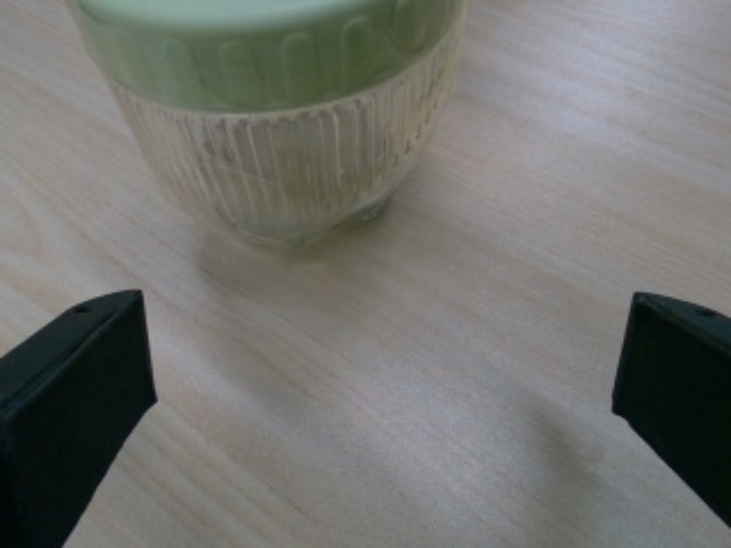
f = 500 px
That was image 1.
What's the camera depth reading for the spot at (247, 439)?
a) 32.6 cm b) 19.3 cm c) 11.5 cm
c)
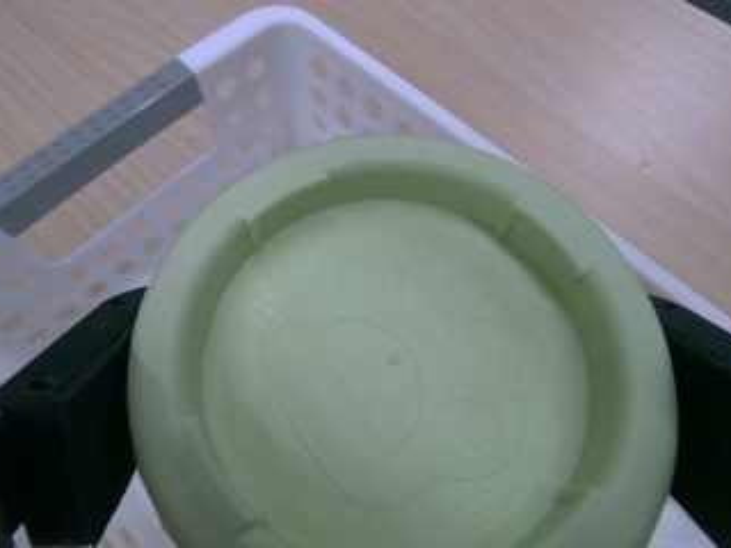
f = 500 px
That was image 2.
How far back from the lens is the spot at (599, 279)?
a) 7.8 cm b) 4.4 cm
a)
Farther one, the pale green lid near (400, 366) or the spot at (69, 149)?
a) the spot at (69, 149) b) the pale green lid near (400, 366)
a)
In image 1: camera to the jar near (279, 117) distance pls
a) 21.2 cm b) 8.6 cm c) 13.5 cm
b)
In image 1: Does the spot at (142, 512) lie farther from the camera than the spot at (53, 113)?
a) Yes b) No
b)
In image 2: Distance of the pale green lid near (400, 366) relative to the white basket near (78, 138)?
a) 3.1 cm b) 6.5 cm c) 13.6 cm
c)
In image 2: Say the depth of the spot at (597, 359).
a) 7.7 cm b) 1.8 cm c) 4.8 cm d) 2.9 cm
a)
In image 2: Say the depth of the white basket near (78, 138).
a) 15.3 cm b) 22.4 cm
a)
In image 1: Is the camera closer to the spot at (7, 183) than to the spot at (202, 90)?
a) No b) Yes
a)
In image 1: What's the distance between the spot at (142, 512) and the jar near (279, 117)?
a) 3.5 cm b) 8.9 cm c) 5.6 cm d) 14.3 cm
b)
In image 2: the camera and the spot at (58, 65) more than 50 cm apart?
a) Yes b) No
b)
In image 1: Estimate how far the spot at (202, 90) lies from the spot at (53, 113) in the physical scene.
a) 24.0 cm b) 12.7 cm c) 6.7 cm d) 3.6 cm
b)
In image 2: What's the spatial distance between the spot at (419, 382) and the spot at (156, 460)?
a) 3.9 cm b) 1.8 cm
a)
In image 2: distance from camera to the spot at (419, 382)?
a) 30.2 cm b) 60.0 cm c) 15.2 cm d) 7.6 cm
d)
